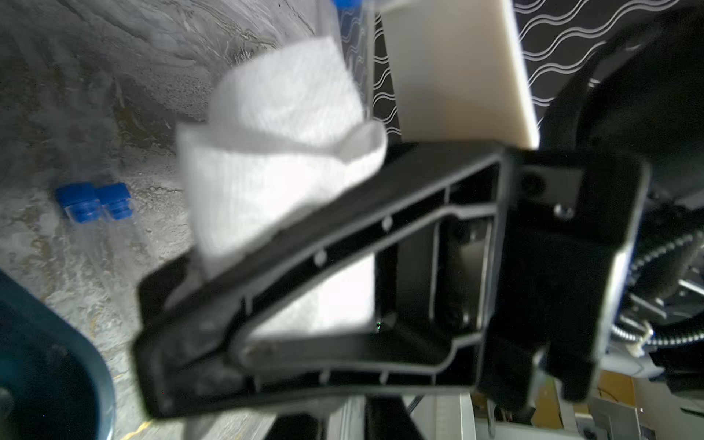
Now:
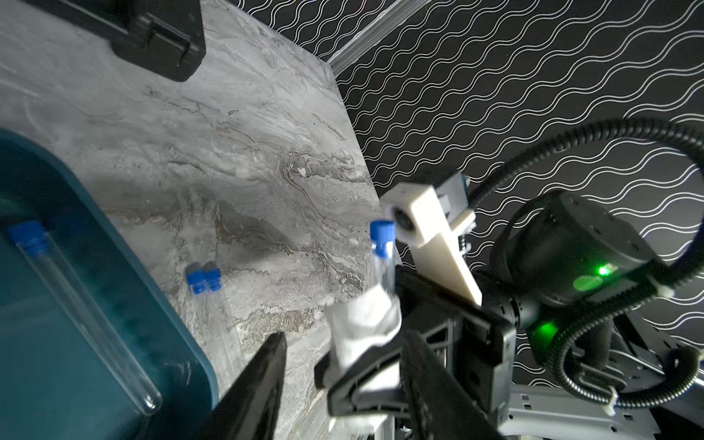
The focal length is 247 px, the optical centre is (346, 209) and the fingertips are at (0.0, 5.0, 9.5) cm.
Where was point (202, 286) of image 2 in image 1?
[93, 210]
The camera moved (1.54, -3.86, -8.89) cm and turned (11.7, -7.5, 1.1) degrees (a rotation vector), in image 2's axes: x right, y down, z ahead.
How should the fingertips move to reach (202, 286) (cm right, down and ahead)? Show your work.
In image 1: (93, 210)
Lens distortion: small
With the camera's turn undone = (93, 210) rotated by (-11.7, 7.5, -1.1) degrees = (148, 262)
Parallax in x = 148 - 202 = -54 px
Pixels from centre = 148 - 346 = -198 px
Depth = (focal length * move right - pixels from centre * move ahead) / parallax = (247 * 1.54 - (-198) * (-8.89)) / (-54) = (380.38 - 1760.22) / (-54) = -1379.84 / (-54) = 25.6 cm
Right of the camera: about -14.9 cm
Down from the camera: about 7.6 cm
Offset = (right, down, depth) - fingertips = (-14.9, 7.6, 25.6) - (0.0, 5.0, 9.5) = (-14.9, 2.6, 16.1) cm
Between the fingers? no
